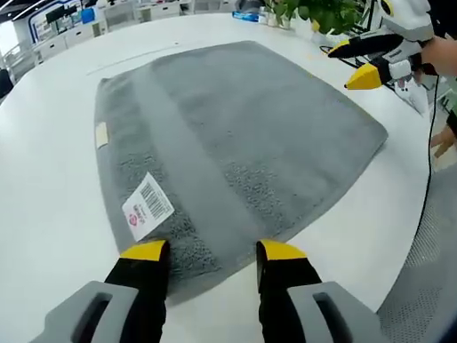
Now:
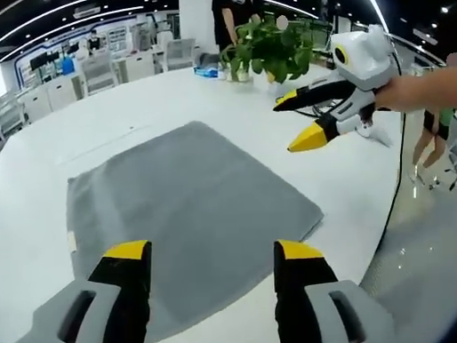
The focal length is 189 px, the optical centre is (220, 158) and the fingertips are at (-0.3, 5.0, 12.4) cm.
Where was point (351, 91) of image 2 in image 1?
[399, 42]
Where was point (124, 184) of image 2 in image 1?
[174, 79]
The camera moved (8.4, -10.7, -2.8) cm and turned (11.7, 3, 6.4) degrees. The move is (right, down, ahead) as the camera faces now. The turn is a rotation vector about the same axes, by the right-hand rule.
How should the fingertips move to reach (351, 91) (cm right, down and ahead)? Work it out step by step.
In image 1: (399, 42)
Lens distortion: too large to triangulate
Depth ~ 21.5 cm
Right of the camera ~ 19.2 cm
Down from the camera ~ -9.7 cm
From the fingertips = (right, down, depth) - fingertips = (19.2, -9.7, 21.5) - (-0.3, 5.0, 12.4) = (19.5, -14.7, 9.1) cm
Between the fingers? no
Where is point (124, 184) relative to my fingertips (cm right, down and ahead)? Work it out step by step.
In image 1: (174, 79)
Lens distortion: too large to triangulate
Depth ~ 31.1 cm
Right of the camera ~ -17.7 cm
Down from the camera ~ 4.8 cm
From the fingertips = (right, down, depth) - fingertips = (-17.7, 4.8, 31.1) - (-0.3, 5.0, 12.4) = (-17.4, -0.2, 18.7) cm
Between the fingers? no
